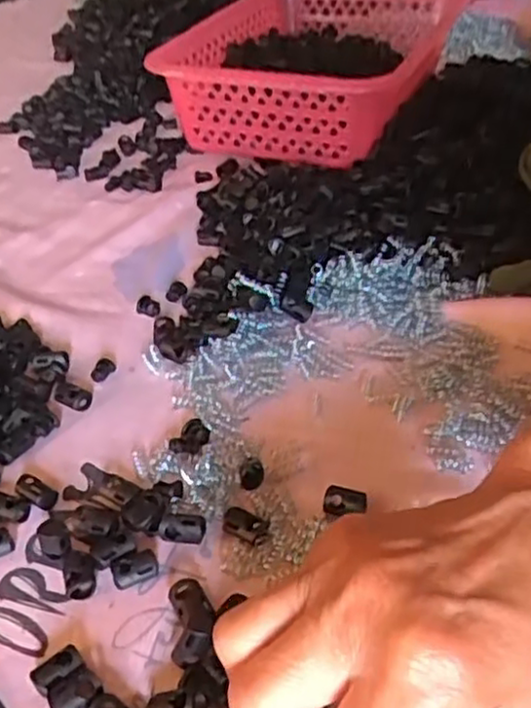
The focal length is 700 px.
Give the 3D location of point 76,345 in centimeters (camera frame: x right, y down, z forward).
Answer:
(-11.6, -0.4, 43.1)

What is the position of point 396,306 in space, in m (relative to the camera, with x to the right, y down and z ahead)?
(0.080, -0.027, 0.437)

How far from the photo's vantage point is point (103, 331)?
0.44 m

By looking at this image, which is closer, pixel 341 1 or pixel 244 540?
pixel 244 540

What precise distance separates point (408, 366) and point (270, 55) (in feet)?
1.34

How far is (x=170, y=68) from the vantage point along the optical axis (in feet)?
1.91

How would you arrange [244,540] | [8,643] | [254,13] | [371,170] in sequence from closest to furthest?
[8,643] < [244,540] < [371,170] < [254,13]

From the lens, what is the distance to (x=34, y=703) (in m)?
0.25

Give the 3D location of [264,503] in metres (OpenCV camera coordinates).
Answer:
(-0.001, 0.071, 0.323)

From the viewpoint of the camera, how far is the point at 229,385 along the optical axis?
39.3 cm

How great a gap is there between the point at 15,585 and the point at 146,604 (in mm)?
60

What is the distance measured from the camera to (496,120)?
0.62 metres

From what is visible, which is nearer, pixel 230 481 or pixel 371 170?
pixel 230 481

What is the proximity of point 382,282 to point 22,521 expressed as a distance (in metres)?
0.26

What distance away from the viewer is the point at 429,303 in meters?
0.44

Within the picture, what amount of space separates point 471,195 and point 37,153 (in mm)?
376

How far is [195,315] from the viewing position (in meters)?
0.44

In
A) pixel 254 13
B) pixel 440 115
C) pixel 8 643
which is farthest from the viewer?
pixel 254 13

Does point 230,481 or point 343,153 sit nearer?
point 230,481

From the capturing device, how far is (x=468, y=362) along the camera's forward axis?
1.318 ft

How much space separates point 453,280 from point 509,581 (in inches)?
11.39

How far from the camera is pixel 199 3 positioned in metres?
0.82

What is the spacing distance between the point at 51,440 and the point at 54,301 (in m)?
0.14
